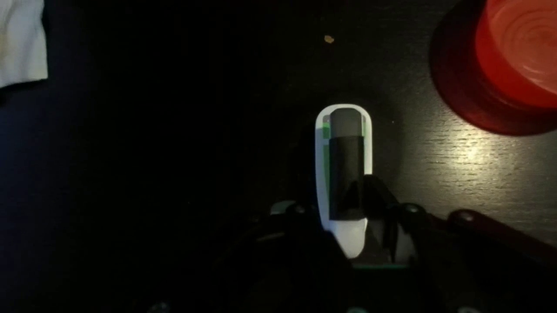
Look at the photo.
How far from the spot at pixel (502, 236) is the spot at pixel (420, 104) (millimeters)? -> 160
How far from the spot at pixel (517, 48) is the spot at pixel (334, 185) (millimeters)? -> 190
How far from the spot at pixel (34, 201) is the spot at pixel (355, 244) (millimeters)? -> 268
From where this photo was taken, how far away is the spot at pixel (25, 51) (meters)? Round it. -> 0.30
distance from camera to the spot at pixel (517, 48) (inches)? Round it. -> 9
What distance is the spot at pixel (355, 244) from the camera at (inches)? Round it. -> 7
